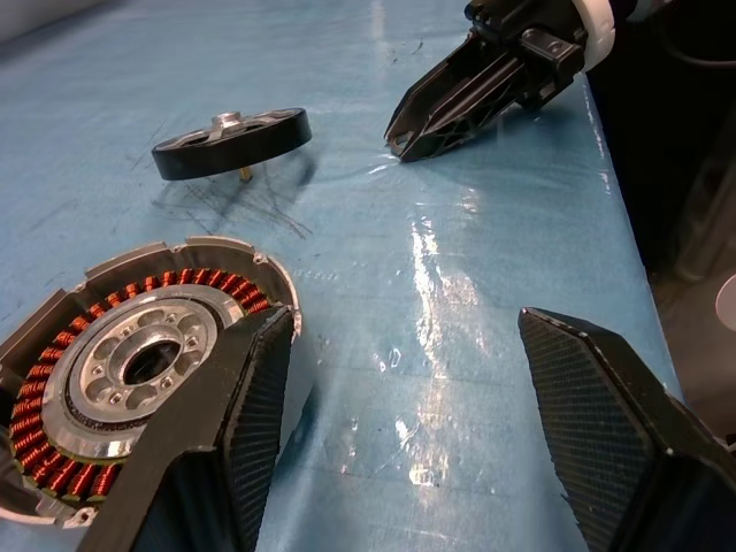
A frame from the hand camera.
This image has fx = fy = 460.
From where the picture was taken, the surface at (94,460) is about 112 millimeters away.
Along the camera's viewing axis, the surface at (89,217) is 252 millimeters out.
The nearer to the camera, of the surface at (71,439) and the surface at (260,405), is the surface at (260,405).
